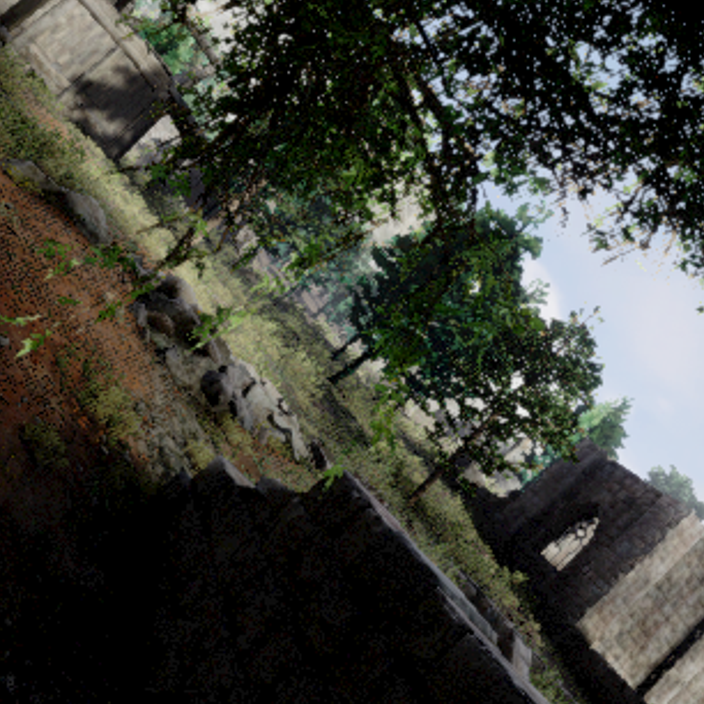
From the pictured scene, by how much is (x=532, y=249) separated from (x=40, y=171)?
23.2m

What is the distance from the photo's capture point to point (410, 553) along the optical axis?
5.06 m

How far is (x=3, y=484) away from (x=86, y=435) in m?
1.95

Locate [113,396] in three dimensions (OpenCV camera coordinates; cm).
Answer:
(-284, 51, 872)

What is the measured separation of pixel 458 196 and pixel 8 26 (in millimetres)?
14032

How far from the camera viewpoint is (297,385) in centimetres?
2201

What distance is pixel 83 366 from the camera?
28.7 ft

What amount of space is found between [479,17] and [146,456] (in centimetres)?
686

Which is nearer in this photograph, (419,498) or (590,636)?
(419,498)

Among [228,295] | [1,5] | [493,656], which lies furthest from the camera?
[1,5]

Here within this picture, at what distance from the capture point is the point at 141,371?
10.7 metres

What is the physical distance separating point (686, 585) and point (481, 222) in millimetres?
15866

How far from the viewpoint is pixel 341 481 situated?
619cm

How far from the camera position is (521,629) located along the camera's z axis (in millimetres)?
22832

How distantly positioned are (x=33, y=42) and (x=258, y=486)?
24361 millimetres

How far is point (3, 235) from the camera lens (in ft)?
29.7

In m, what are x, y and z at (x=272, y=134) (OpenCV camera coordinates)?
(-0.29, -0.79, 2.57)

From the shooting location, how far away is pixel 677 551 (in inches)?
1101

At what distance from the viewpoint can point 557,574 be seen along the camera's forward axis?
29460 mm

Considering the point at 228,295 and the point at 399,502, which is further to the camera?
the point at 228,295

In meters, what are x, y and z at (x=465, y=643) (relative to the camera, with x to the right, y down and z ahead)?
(0.61, 1.56, 4.26)

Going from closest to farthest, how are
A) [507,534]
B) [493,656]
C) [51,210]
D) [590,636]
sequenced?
[493,656] → [51,210] → [590,636] → [507,534]
